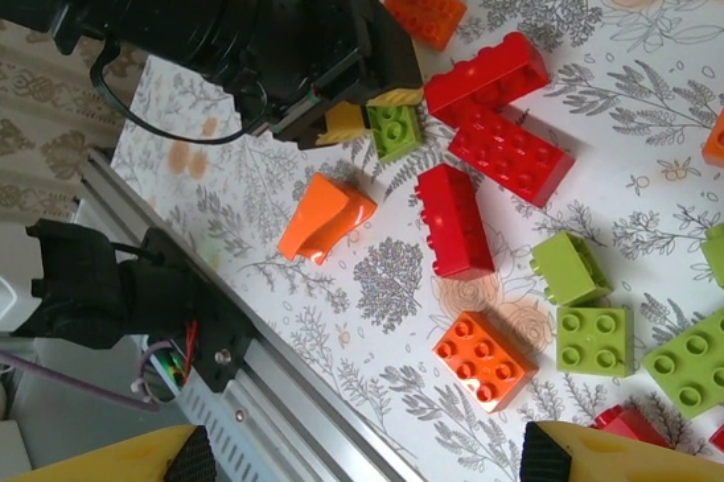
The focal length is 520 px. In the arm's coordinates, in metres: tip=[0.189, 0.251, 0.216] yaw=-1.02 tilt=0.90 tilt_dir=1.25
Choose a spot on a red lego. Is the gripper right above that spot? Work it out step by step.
Red lego: pixel (451, 215)
Where the gripper would land: (629, 387)
Gap right in the image ≈ -0.074 m
Gap up in the image ≈ 0.094 m
Image right, in the arm's axes = (cos(yaw), sin(yaw)) = (cos(-1.02), sin(-1.02)) = (0.523, -0.852)
Image up, in the arm's axes = (-sin(yaw), cos(yaw)) = (0.852, 0.523)
Move = gap right × image right + gap up × image up = -0.074 × (0.523, -0.852) + 0.094 × (0.852, 0.523) = (0.041, 0.112) m
New position = tip + move = (0.189, 0.251) + (0.041, 0.112) = (0.230, 0.363) m
Distance to move = √(0.041² + 0.112²) = 0.119 m
Lined up (within 0.02 m)? 0.119 ≥ 0.02, so no
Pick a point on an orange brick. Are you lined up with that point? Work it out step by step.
Orange brick: pixel (482, 358)
Where the gripper would land: (629, 387)
Gap right in the image ≈ -0.066 m
Gap up in the image ≈ 0.016 m
Image right, in the arm's axes = (cos(yaw), sin(yaw)) = (cos(-1.02), sin(-1.02)) = (0.523, -0.852)
Image up, in the arm's axes = (-sin(yaw), cos(yaw)) = (0.852, 0.523)
Move = gap right × image right + gap up × image up = -0.066 × (0.523, -0.852) + 0.016 × (0.852, 0.523) = (-0.021, 0.065) m
New position = tip + move = (0.189, 0.251) + (-0.021, 0.065) = (0.168, 0.316) m
Distance to move = √((-0.021)² + 0.065²) = 0.068 m
Lined up (within 0.02 m)? 0.068 ≥ 0.02, so no
